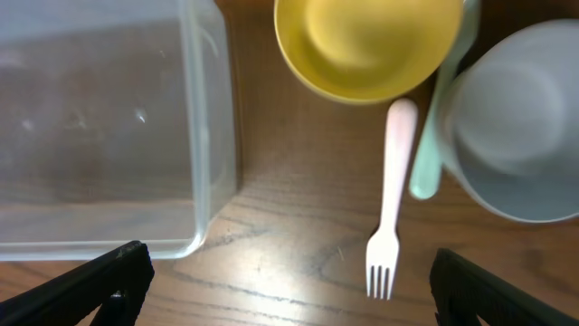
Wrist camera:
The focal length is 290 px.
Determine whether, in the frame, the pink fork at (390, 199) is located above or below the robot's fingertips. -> Above
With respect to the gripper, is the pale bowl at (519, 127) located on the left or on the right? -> Right
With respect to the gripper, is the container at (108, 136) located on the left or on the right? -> Left
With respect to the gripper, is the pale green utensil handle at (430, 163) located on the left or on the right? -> Right
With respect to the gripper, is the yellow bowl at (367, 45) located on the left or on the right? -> Right
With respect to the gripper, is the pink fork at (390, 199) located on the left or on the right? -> Right
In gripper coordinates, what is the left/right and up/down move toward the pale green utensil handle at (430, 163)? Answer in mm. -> Right: 110 mm and down: 24 mm
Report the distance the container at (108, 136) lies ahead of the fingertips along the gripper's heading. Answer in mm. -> 181 mm
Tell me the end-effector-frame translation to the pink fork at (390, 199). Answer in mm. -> Right: 82 mm, down: 53 mm and forward: 129 mm
